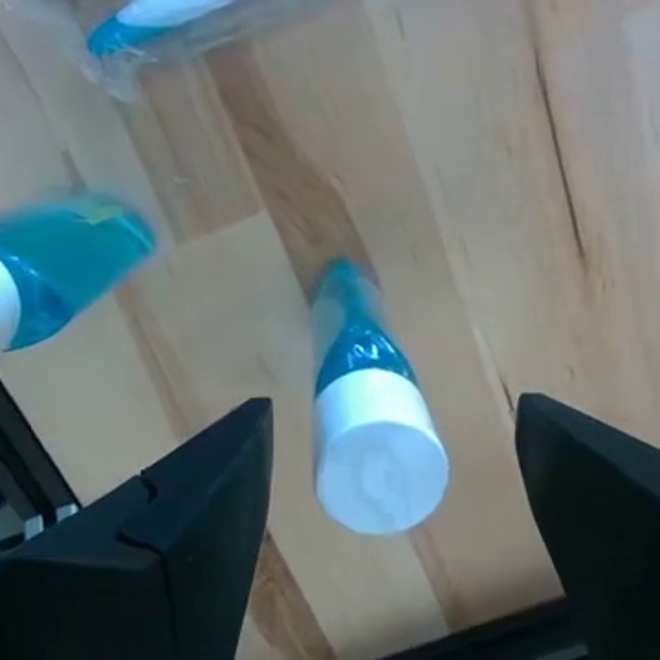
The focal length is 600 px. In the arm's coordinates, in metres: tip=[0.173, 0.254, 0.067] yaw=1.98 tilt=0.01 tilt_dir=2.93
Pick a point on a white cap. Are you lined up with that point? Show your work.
White cap: pixel (371, 435)
Spot straight below the gripper: (408, 425)
Gap right in the image ≈ -0.008 m
Gap up in the image ≈ 0.008 m
Image right, in the arm's axes = (cos(yaw), sin(yaw)) = (cos(1.98), sin(1.98)) = (-0.398, 0.917)
Image up, in the arm's axes = (-sin(yaw), cos(yaw)) = (-0.917, -0.398)
Move = gap right × image right + gap up × image up = -0.008 × (-0.398, 0.917) + 0.008 × (-0.917, -0.398) = (-0.004, -0.011) m
New position = tip + move = (0.173, 0.254) + (-0.004, -0.011) = (0.169, 0.243) m
Distance to move = √((-0.004)² + (-0.011)²) = 0.012 m
Lined up (within 0.02 m)? 0.012 < 0.02, so yes
